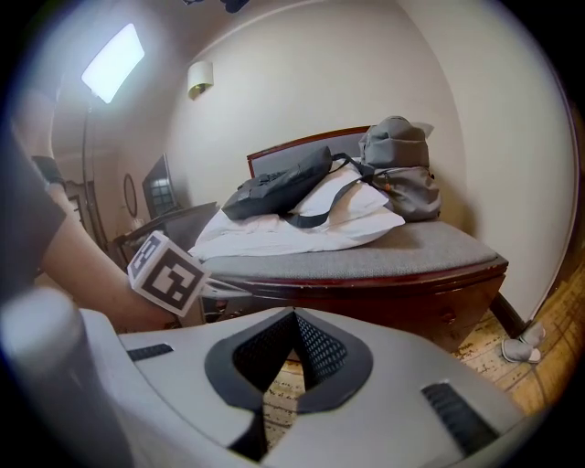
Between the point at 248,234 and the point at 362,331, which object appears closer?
the point at 362,331

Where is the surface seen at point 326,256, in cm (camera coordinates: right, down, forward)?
(7.8, 4.1, 31.6)

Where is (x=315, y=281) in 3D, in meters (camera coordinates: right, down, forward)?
(0.044, 0.085, 0.263)

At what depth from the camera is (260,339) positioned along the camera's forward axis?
0.065 m

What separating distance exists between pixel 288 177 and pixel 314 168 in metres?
0.085

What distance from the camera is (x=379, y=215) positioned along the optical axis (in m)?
0.284

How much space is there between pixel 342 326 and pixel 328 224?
29.9 centimetres

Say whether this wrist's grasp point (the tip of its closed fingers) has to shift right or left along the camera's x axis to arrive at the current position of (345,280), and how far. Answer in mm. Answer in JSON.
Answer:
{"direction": "right", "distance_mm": 106}

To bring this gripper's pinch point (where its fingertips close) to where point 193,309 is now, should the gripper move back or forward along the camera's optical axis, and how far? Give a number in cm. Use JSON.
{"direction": "forward", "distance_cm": 2.6}

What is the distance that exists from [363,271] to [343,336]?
0.216 meters

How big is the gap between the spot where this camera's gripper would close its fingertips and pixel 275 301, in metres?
0.204

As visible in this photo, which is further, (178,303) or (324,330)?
(178,303)

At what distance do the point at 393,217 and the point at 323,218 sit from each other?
0.163 m

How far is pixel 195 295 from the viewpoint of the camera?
0.131 m

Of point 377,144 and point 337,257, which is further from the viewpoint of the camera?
point 377,144

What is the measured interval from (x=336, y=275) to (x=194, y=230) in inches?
37.02

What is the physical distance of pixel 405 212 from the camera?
0.374 metres

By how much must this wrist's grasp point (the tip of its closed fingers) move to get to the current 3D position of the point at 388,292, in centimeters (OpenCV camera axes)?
(17.9, 4.3, 10.5)

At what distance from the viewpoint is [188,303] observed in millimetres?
124

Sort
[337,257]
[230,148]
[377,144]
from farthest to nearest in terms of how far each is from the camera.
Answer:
[230,148] → [377,144] → [337,257]

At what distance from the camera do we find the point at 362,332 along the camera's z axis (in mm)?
63

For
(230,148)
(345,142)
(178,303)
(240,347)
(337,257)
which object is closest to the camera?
(240,347)

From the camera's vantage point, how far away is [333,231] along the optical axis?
0.341m

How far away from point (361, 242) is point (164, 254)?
0.353 meters

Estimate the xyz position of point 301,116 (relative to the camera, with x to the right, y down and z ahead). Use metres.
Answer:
(0.041, -0.656, 0.600)

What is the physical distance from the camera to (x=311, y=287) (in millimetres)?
255

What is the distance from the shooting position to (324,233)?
354mm
